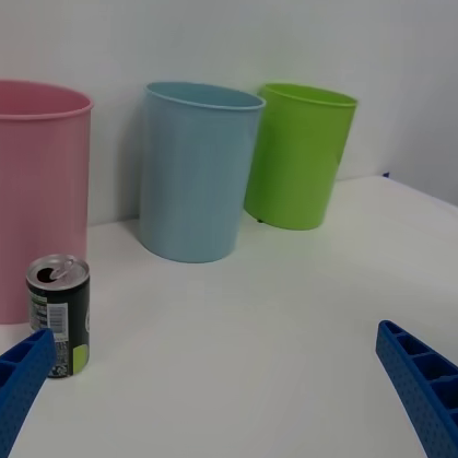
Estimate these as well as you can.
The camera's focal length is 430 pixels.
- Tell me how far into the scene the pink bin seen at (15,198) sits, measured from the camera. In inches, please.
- around 15.3 inches
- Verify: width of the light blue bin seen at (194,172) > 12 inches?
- no
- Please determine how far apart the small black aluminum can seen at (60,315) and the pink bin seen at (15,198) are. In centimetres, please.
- around 11.6 centimetres
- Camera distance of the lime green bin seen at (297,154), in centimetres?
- around 69.4 centimetres
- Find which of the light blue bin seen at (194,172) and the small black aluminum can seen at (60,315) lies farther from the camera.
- the light blue bin
